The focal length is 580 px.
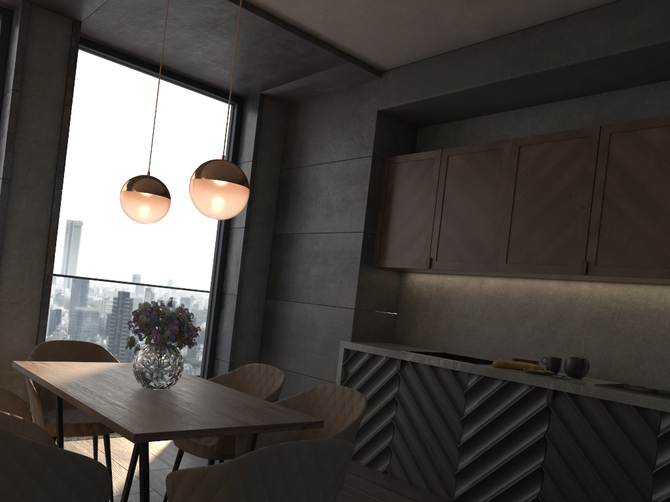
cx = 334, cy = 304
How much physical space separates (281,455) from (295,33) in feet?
10.6

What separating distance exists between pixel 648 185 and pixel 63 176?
12.3 ft

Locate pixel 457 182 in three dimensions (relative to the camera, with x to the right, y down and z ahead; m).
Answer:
(0.85, -0.85, 4.03)

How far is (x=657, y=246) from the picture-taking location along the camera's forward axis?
304 cm

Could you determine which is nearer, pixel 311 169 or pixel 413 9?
pixel 413 9

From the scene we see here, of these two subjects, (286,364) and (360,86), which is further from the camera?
(286,364)

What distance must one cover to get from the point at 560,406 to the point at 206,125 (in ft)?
12.3

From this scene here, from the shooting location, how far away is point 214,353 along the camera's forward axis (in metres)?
5.30

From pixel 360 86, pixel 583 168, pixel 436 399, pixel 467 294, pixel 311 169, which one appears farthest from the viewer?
pixel 311 169

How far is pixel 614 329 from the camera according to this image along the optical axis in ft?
11.5

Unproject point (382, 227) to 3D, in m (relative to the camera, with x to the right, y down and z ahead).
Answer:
(0.37, -0.60, 4.53)

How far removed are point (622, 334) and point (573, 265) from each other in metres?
0.54

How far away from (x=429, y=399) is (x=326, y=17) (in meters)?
2.56

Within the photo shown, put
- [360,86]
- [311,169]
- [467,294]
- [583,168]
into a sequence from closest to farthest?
[583,168] → [467,294] → [360,86] → [311,169]

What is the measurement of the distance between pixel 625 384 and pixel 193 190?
2583 millimetres

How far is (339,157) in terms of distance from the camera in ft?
15.6

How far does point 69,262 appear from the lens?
444 centimetres

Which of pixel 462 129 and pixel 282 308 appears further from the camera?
pixel 282 308

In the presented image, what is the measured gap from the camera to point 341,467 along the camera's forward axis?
1.75m

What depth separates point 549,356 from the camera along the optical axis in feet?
11.8

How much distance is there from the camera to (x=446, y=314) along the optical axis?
4426 millimetres

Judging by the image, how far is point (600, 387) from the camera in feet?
9.96

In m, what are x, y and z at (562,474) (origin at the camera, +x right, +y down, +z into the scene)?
(1.22, 0.91, 3.09)
